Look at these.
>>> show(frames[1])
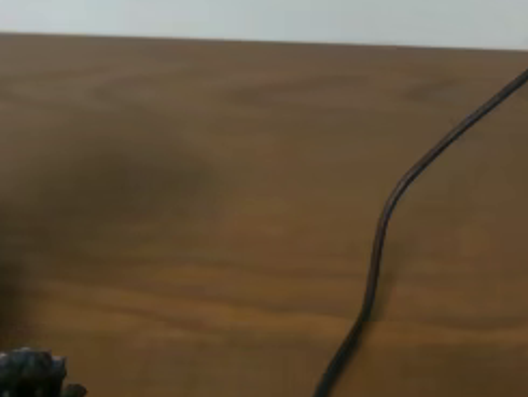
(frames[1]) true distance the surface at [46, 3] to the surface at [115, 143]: 22.3 centimetres
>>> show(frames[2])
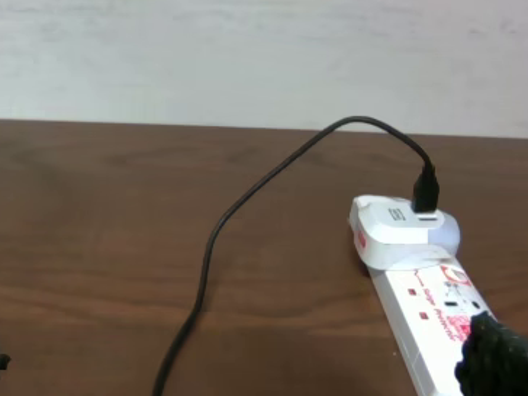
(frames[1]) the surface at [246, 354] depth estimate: 32.5 centimetres
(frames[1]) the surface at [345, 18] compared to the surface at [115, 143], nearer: the surface at [115, 143]
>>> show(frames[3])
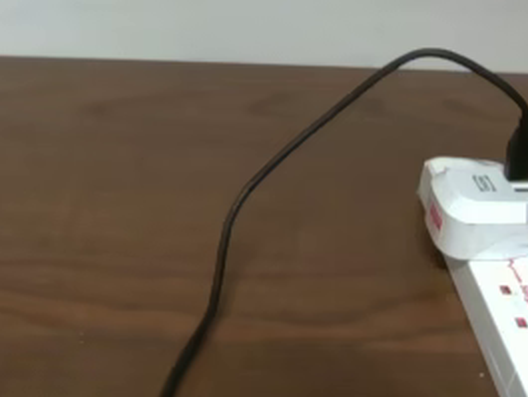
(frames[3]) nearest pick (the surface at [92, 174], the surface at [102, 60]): the surface at [92, 174]
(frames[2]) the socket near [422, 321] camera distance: 30.6 centimetres
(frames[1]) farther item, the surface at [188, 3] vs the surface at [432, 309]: the surface at [188, 3]
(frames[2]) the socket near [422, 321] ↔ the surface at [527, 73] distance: 43.7 centimetres
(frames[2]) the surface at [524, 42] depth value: 58.7 centimetres
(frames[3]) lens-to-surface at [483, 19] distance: 59.0 centimetres
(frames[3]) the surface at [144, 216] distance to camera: 40.5 centimetres
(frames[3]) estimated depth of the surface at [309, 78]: 59.1 centimetres
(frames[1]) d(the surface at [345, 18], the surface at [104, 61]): 20.5 centimetres
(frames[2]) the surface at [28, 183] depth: 46.0 centimetres
